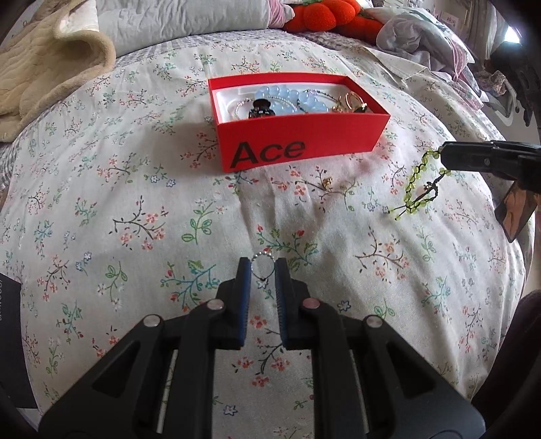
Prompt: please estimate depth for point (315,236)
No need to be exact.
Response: 16 cm or so.

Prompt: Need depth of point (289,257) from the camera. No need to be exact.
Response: The depth is 16 cm.

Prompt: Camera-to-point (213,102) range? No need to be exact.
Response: About 16 cm from the camera.

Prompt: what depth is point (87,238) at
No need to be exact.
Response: Maybe 14 cm.

